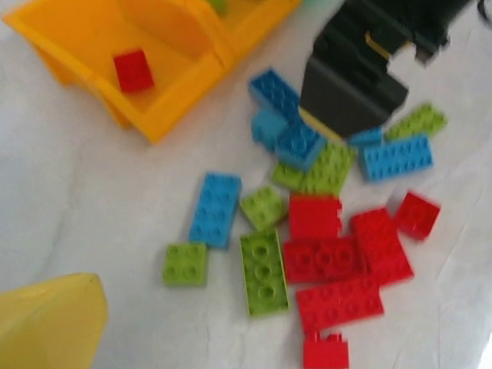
Quick one: fingertip distance to the orange bins at x=156, y=29?
(A) 77.1 cm
(B) 42.2 cm
Answer: (B)
